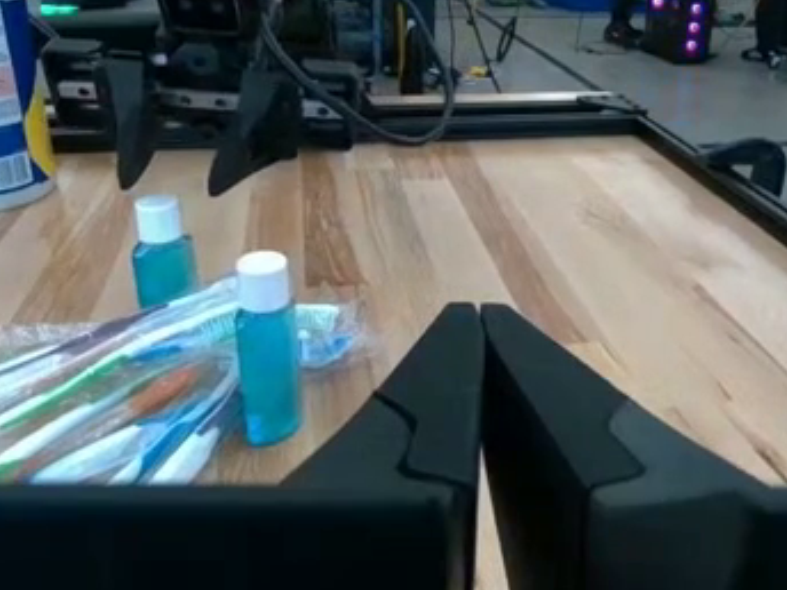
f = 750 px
(1) Horizontally speaking, would a leftward step take the gripper away from the white cap seen at (261, 270)? Answer yes or no.
Solution: No.
(2) For the gripper to line itself up with the small teal bottle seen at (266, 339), does it need to move left or right?
Solution: Left.
(3) fingertips past the white cap seen at (261, 270) after moving the gripper 11 centimeters forward? Answer yes or no.
Solution: No.
